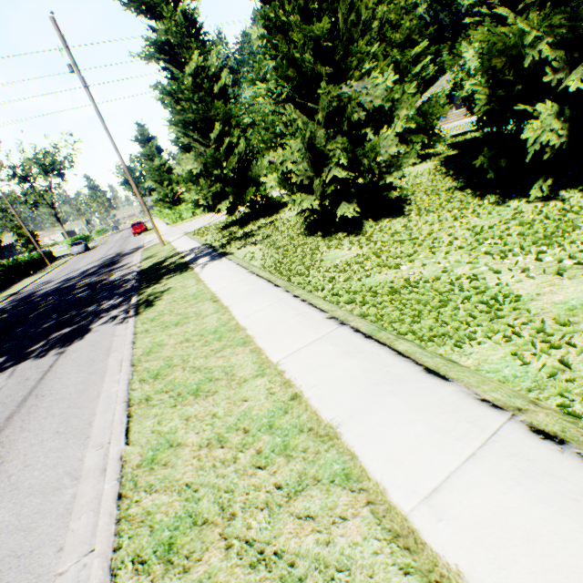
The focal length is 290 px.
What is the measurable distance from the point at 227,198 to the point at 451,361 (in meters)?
14.4

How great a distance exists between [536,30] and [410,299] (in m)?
4.77

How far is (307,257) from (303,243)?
4.73 ft

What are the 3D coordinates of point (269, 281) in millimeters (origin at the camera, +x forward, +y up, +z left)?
(6816, 245, 522)

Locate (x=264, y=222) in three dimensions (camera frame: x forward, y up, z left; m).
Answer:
(15.62, 3.68, 1.44)

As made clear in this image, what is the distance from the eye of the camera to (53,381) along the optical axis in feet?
18.7

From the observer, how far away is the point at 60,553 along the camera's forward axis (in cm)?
252

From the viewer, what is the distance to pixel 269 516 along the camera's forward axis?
85.2 inches

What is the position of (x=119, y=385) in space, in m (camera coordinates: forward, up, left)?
(4.55, -1.47, 2.68)

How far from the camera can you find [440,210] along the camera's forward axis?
25.9 feet

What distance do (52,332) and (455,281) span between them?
1073 centimetres

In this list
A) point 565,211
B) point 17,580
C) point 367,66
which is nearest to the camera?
point 17,580

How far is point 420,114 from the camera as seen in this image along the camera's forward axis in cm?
1631

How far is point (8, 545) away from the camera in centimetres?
274

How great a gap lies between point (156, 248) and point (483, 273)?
62.2ft

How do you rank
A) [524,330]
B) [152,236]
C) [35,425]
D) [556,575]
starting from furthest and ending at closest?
[152,236] → [35,425] → [524,330] → [556,575]

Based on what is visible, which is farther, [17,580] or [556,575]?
[17,580]

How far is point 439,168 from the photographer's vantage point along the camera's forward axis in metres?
14.2

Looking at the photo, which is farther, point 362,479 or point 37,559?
point 37,559

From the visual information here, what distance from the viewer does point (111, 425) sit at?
3898 millimetres

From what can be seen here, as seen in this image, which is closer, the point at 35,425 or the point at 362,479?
the point at 362,479

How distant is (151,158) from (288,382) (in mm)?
41995

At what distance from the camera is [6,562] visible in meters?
2.59
